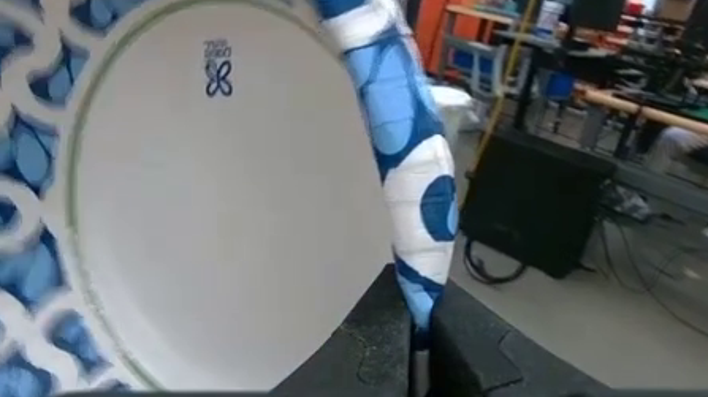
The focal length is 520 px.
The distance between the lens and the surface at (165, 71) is 16cm.
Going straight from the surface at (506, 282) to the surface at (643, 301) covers 67cm.
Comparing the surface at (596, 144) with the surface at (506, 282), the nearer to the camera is the surface at (506, 282).
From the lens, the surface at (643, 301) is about 234cm away.
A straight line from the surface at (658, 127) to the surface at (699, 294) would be 86cm long.
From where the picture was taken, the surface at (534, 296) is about 224cm away.
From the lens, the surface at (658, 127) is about 256cm away.
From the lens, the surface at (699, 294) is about 246cm away.
